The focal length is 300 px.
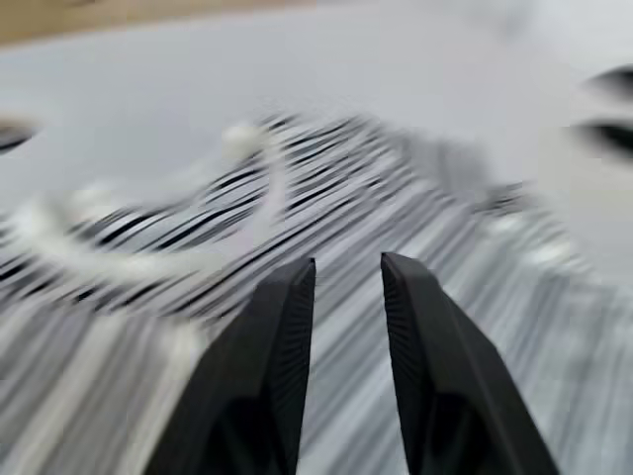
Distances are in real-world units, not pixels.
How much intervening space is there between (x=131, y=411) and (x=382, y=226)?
0.577 feet

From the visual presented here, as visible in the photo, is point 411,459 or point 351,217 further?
point 351,217

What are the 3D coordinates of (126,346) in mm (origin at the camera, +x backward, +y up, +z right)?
(-150, -46, -101)

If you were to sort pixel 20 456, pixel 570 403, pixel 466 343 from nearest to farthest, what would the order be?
pixel 466 343 → pixel 20 456 → pixel 570 403

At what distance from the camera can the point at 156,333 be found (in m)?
0.15

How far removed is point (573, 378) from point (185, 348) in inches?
8.62

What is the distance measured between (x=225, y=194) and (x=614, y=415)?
0.27m

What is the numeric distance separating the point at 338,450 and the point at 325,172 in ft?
0.58

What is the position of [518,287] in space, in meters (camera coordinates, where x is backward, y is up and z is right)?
(-0.206, -0.023, 0.131)

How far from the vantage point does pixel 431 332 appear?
6.1 cm

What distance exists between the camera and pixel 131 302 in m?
0.16

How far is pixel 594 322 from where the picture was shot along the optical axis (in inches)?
7.77

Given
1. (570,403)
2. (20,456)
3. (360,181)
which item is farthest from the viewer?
(360,181)

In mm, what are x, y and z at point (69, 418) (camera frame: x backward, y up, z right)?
(-131, -72, -114)

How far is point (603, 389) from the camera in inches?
6.78

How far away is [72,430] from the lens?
0.422 ft

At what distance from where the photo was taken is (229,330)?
0.06 metres

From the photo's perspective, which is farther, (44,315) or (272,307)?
(44,315)

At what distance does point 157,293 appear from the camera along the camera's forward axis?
165 mm

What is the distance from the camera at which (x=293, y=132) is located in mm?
247

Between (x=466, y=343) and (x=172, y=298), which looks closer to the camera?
(x=466, y=343)

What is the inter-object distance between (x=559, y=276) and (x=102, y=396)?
28.4 centimetres
